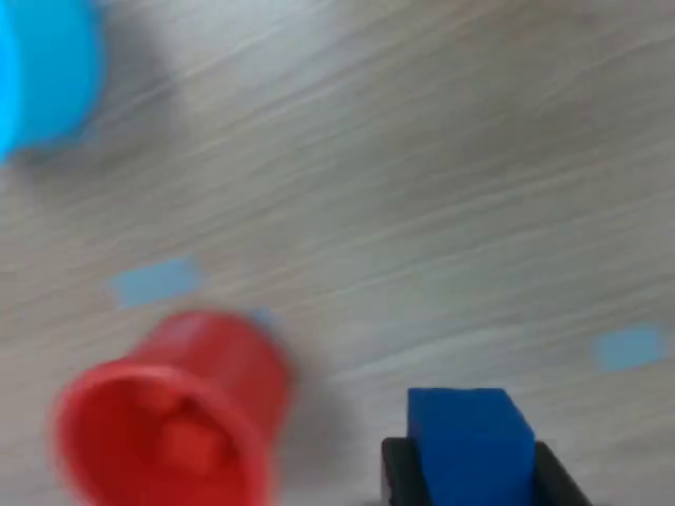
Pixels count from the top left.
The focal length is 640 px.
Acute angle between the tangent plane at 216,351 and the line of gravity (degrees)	9
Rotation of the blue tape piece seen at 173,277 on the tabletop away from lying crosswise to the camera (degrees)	19
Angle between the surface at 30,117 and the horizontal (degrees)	81
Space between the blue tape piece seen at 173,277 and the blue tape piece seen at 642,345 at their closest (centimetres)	18.5
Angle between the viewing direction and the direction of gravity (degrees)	24
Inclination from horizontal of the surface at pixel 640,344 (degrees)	0
